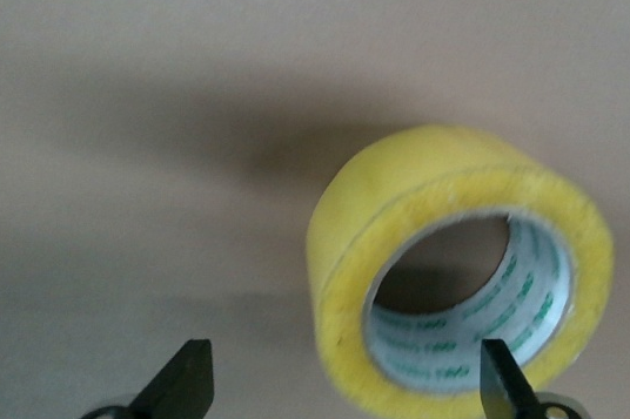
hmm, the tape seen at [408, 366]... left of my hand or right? The tape seen at [408, 366]? right.
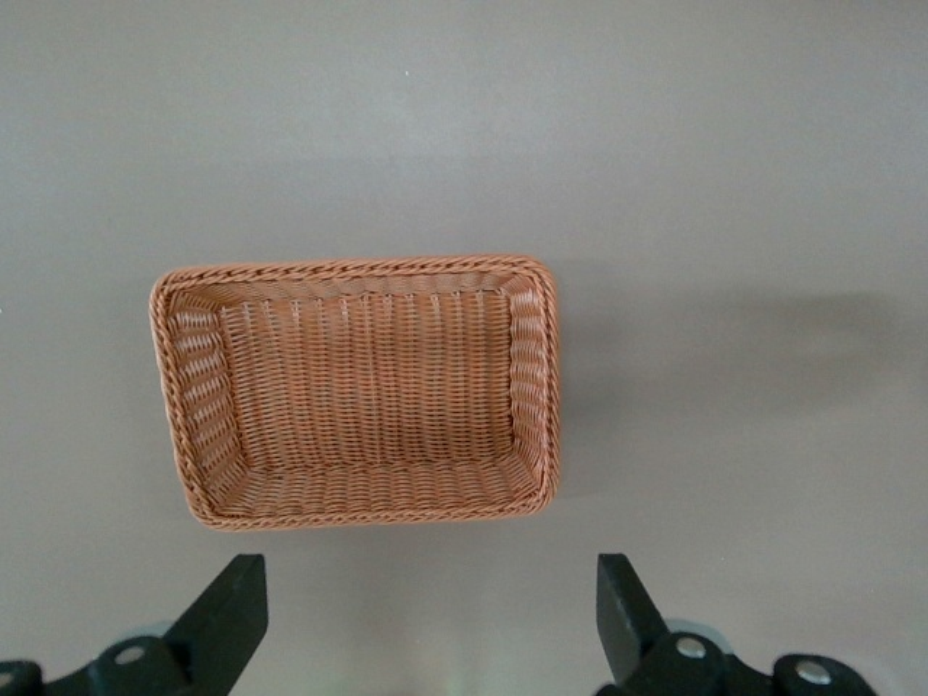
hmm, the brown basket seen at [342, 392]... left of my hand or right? The brown basket seen at [342, 392]? left.
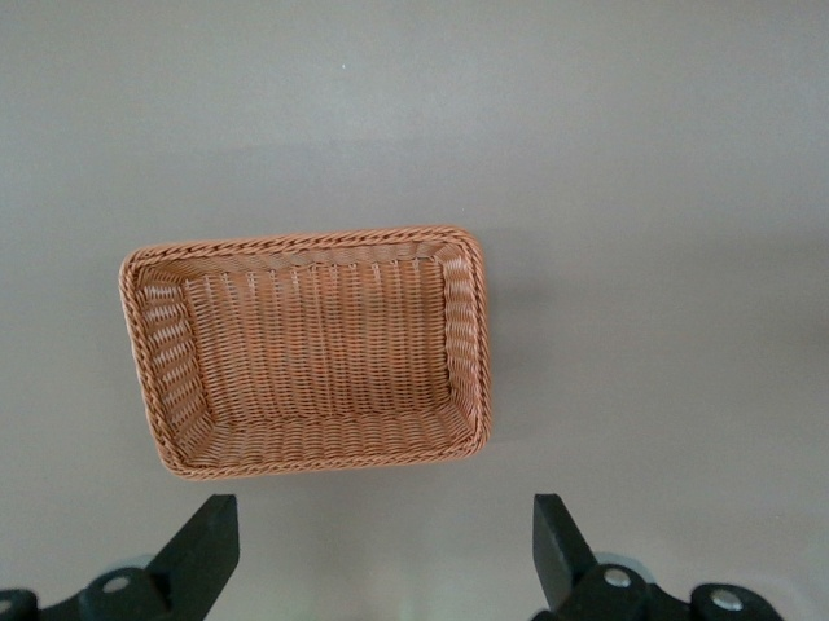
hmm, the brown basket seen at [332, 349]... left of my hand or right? The brown basket seen at [332, 349]? left.
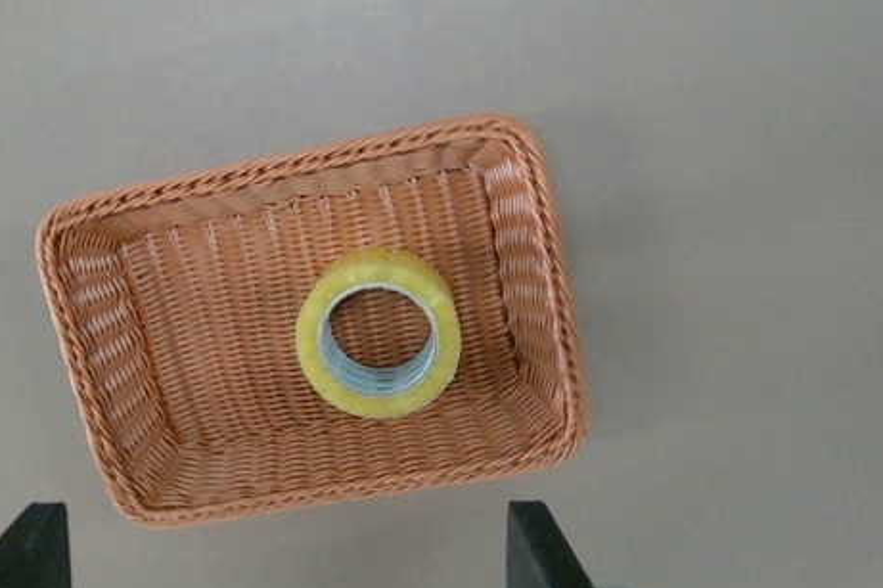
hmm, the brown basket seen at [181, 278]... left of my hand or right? The brown basket seen at [181, 278]? left.
